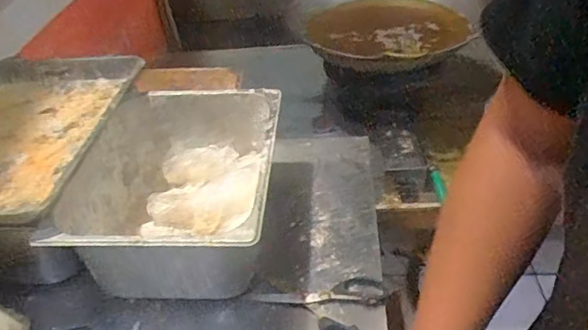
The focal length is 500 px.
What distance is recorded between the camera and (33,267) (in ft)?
2.16

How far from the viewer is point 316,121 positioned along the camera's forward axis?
129.6 cm

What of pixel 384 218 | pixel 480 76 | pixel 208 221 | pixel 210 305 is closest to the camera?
pixel 210 305

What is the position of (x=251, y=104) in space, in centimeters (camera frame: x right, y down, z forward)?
(-6.6, -9.5, 78.0)

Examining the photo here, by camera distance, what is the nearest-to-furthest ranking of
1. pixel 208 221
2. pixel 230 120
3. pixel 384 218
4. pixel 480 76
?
pixel 208 221, pixel 230 120, pixel 384 218, pixel 480 76

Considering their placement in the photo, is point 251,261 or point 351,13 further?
point 351,13

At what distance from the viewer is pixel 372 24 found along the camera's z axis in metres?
1.28

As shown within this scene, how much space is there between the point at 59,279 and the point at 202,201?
0.22 m

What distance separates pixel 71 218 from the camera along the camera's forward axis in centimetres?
62.6

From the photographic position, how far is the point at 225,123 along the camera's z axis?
2.661 ft

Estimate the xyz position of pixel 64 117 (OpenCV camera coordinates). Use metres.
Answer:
(-0.355, -0.074, 0.772)

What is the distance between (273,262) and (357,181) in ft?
0.70

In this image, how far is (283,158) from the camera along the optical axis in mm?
869

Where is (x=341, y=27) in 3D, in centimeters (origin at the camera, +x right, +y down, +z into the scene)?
(11.3, -33.0, 119.4)

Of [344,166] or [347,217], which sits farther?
[344,166]

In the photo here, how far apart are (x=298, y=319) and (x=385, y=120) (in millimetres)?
739

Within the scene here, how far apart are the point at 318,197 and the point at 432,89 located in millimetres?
563

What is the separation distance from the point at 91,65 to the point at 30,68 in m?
0.10

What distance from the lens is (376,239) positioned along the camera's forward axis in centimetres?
72.5

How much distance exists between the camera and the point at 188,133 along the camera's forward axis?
2.708 feet

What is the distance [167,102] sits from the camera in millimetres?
783

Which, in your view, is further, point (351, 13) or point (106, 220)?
point (351, 13)

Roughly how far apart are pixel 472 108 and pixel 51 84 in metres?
0.93
